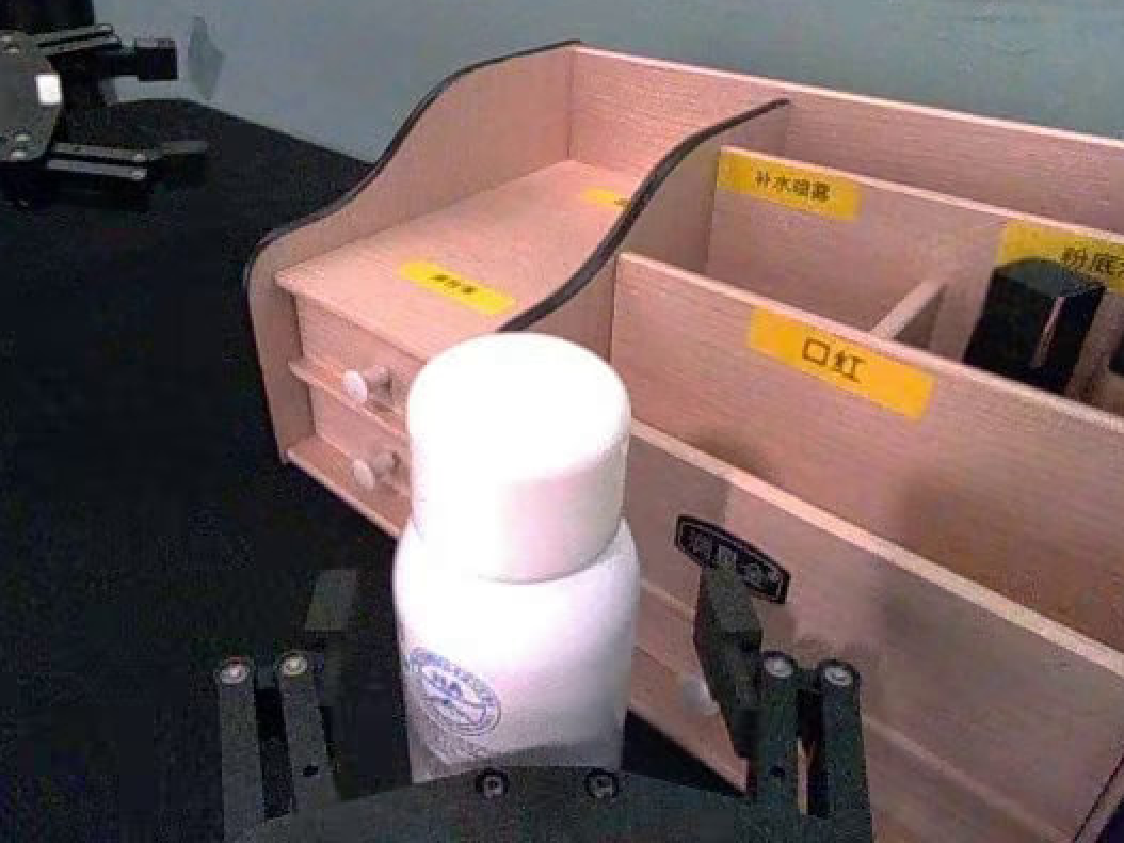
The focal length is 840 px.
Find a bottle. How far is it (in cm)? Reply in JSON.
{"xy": [517, 555], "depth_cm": 12.9}
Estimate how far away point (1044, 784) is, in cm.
16.9
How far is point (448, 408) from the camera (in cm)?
13.1
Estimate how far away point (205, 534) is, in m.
0.311
